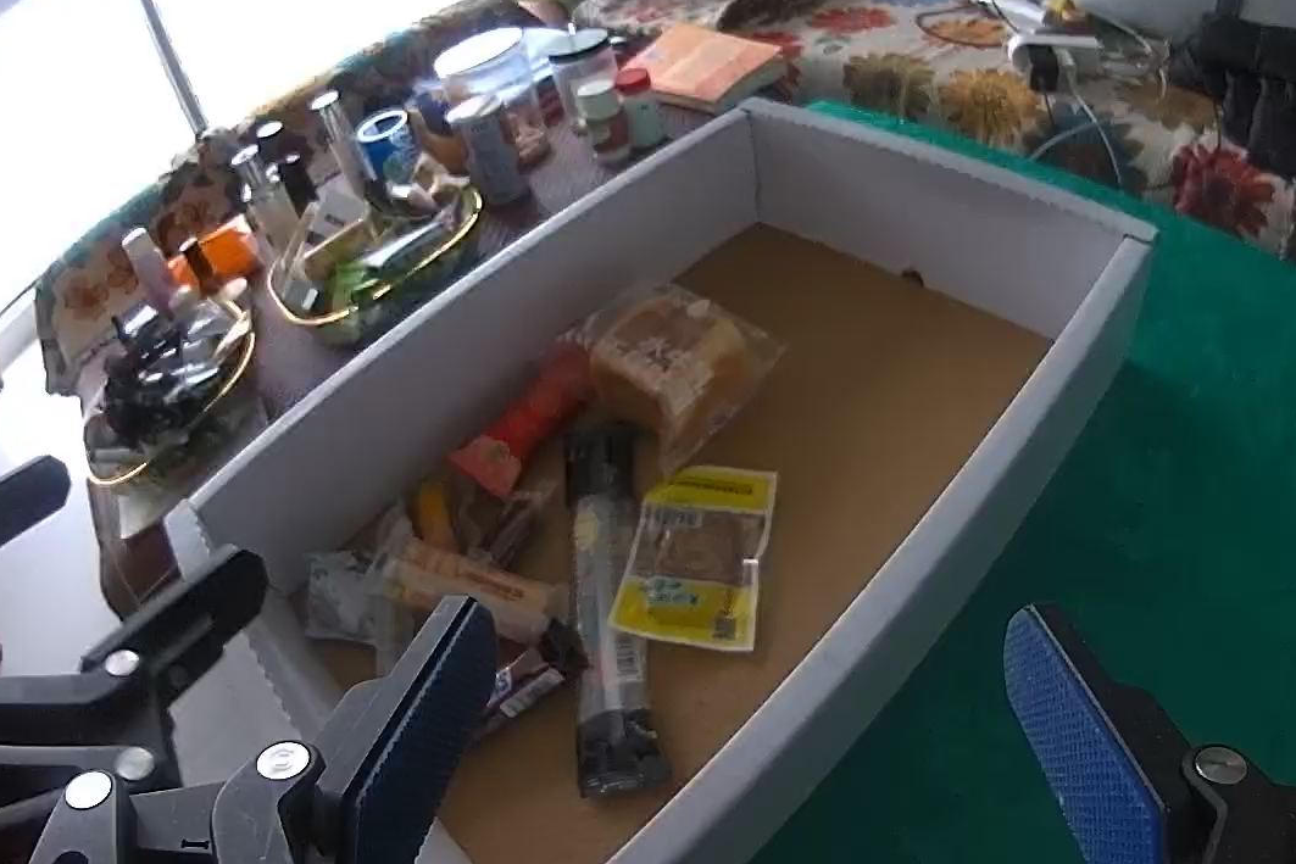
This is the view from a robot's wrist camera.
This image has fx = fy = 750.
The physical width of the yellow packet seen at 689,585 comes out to 6.6 cm.
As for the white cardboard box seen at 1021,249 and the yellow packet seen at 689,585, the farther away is the white cardboard box.
